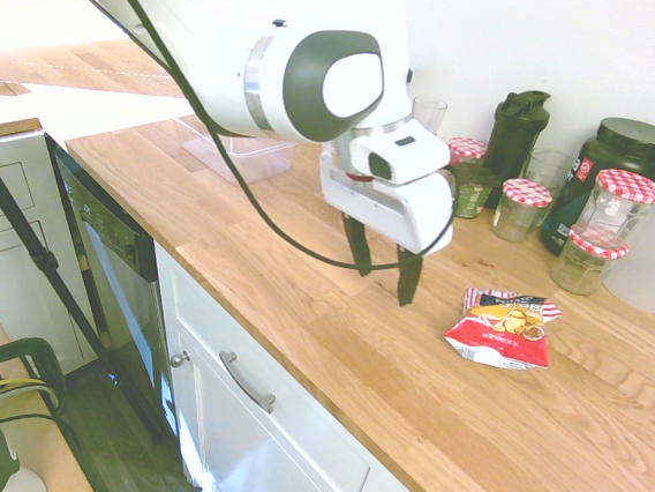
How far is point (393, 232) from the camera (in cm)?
47.3
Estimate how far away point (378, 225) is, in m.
0.494
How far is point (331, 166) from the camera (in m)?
0.540
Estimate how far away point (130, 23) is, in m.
0.341
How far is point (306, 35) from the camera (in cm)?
33.7
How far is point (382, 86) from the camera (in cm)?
37.7
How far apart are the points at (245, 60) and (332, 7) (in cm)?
8.2
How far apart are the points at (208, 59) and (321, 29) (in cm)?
11.2
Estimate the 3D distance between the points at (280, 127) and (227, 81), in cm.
6.5
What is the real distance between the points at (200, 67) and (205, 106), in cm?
3.5
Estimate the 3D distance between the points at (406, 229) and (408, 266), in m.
0.059
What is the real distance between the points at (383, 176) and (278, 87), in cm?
13.6
